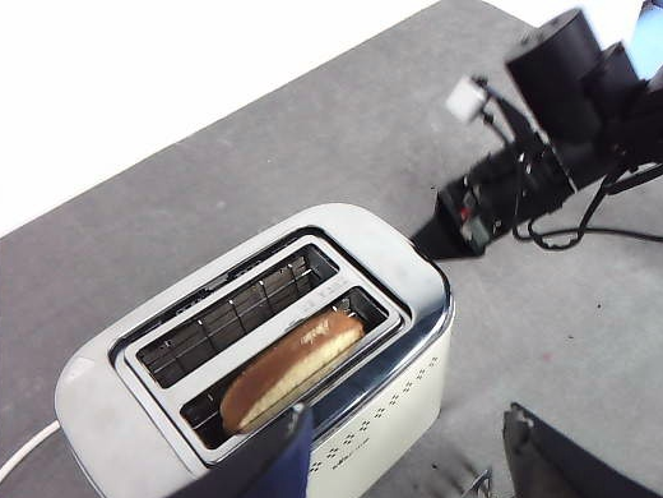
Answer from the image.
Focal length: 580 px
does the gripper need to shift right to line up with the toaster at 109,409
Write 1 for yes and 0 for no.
0
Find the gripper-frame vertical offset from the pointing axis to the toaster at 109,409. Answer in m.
down 0.109 meters
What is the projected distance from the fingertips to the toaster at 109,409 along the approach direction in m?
around 0.193 meters
